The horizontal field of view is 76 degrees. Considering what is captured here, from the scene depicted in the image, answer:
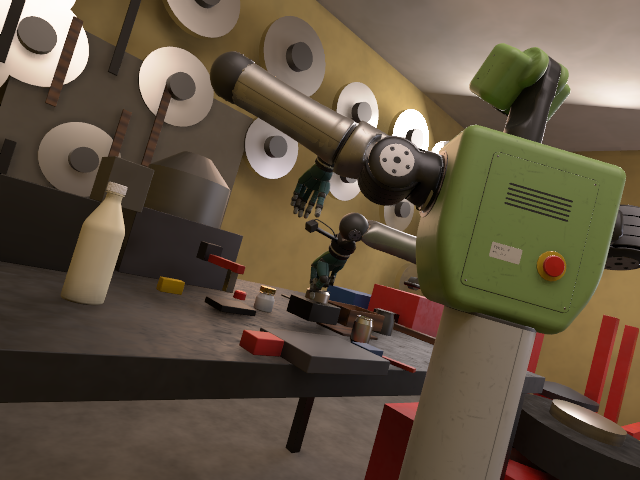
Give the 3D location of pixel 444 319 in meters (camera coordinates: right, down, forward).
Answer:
(0.212, 0.135, 0.694)

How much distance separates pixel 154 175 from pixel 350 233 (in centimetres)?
69.4

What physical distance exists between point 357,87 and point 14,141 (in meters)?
2.333

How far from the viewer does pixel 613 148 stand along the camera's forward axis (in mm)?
4199

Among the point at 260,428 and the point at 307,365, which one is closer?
the point at 307,365

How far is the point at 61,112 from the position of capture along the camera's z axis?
2.044 meters

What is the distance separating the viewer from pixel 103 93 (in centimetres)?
215.1

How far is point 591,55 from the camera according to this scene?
2917 mm

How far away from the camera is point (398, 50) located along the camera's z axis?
3.535 metres

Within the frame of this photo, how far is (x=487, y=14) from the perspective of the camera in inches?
110.39

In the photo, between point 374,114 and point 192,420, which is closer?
point 192,420

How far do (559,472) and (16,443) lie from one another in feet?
7.054

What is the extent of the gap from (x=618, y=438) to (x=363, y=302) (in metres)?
1.150

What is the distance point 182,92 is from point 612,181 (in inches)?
87.37

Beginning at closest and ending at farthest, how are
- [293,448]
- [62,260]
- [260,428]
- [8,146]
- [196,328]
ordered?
[196,328] → [62,260] → [8,146] → [293,448] → [260,428]

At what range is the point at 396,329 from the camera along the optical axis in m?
1.673

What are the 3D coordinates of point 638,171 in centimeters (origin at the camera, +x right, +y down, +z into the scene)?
(316.2, -68.0, 404.2)

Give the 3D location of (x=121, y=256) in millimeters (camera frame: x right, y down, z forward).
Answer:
(-572, 47, 1172)

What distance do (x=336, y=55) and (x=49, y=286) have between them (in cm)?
313.8

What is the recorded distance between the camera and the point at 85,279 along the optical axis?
70.3cm

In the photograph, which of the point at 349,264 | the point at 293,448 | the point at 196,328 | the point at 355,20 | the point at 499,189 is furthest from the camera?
the point at 349,264

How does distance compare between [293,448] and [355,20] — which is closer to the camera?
[293,448]

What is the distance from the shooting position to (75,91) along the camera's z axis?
81.48 inches
